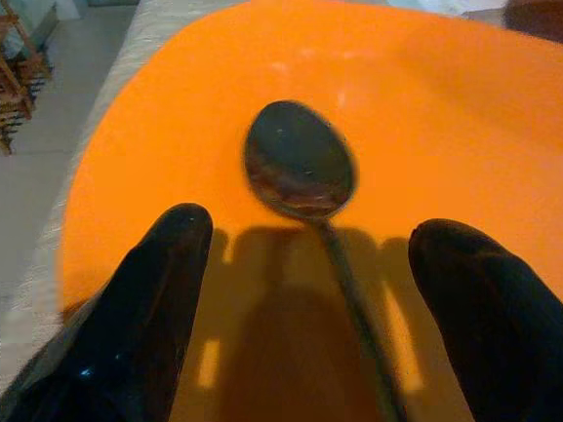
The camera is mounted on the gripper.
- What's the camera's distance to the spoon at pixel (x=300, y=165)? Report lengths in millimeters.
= 145
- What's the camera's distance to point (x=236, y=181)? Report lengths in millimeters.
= 147
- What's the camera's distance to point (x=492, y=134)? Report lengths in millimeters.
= 160
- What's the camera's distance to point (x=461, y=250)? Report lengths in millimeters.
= 82
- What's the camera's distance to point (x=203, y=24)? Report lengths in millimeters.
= 177
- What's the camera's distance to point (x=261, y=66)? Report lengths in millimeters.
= 181
